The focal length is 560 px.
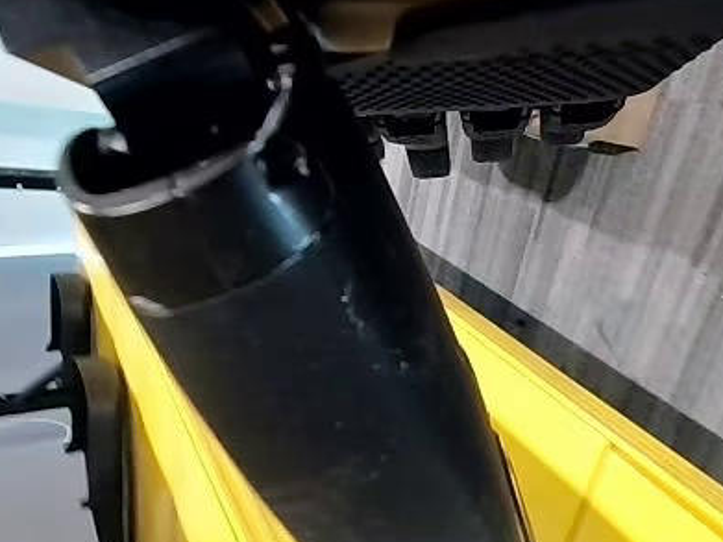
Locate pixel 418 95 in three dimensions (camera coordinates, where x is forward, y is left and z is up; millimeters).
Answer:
(73, -8, 23)

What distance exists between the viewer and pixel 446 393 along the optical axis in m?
0.07

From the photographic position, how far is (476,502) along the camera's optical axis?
76mm

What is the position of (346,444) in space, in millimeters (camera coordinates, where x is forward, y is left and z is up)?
(67, 2, -21)

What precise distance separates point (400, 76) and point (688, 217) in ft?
2.39

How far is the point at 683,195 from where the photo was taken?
26.54 inches

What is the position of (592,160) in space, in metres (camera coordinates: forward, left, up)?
(0.787, -0.335, 0.163)

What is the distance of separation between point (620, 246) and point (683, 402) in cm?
22.5

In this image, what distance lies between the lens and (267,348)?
6.0cm

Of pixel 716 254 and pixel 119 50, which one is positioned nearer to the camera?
pixel 119 50

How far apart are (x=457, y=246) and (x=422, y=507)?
96.6 cm

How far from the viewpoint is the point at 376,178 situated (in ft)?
0.21

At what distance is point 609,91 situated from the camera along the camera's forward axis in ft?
0.23

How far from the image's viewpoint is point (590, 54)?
0.06 metres

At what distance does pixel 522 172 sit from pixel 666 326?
1.120 ft

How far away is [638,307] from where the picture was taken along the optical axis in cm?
71.7

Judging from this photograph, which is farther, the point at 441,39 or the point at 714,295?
the point at 714,295

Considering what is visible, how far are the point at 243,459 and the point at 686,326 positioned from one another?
728mm

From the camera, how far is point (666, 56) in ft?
0.20

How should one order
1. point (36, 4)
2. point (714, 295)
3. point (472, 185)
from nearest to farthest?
point (36, 4), point (714, 295), point (472, 185)

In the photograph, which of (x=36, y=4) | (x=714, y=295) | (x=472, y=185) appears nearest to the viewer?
(x=36, y=4)

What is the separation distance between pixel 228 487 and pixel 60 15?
428mm
